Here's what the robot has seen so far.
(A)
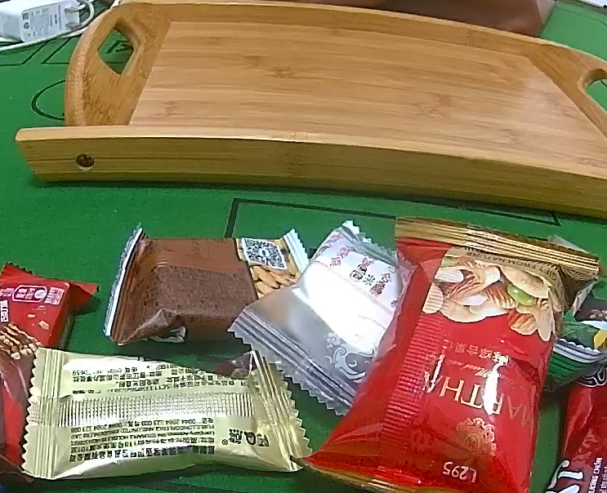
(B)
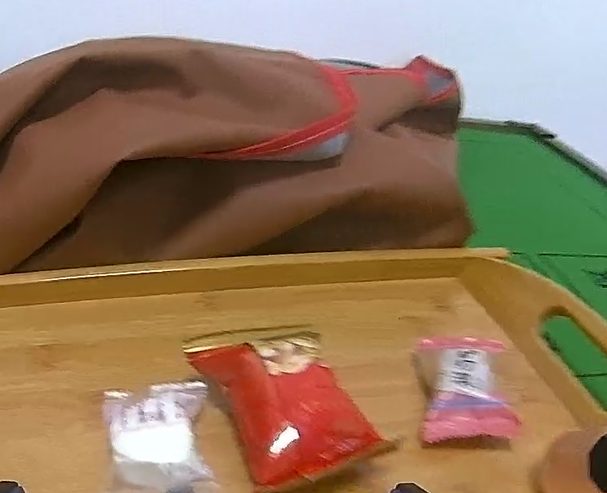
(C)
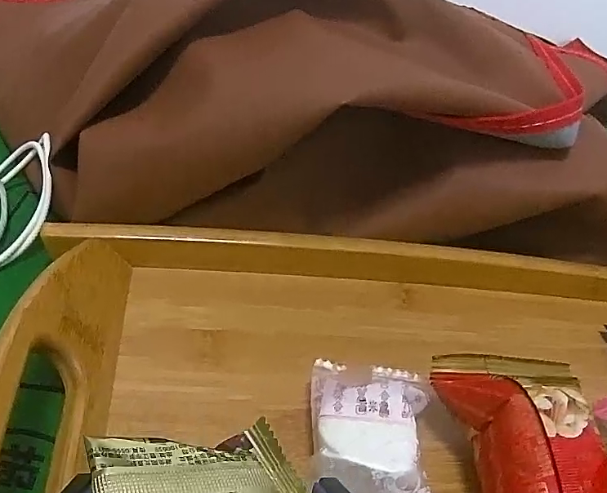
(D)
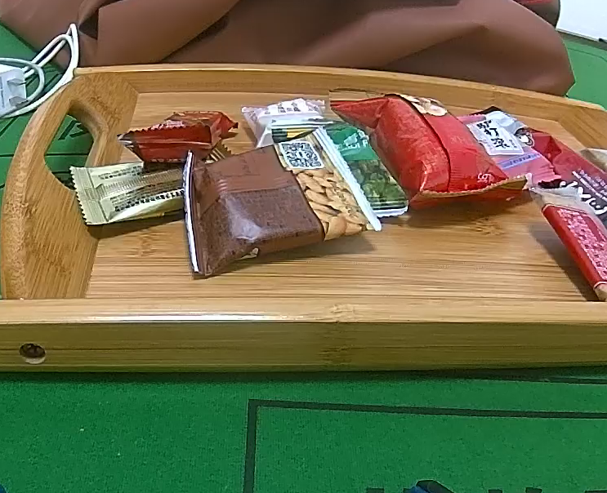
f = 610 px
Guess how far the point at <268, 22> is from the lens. 38.4 cm
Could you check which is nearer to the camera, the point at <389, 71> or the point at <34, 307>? The point at <34, 307>
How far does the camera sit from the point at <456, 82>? 40.6 cm
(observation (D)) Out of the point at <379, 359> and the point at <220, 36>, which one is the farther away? The point at <220, 36>
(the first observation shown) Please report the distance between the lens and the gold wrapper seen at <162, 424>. 15.4 cm
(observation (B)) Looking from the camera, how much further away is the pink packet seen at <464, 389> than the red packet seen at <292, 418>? 3.8 cm
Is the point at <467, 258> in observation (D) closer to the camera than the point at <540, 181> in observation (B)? Yep
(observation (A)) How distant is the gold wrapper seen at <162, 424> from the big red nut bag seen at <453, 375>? 7.6 cm
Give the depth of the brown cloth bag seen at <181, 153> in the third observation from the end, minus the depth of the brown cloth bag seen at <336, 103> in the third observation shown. 9.1 cm
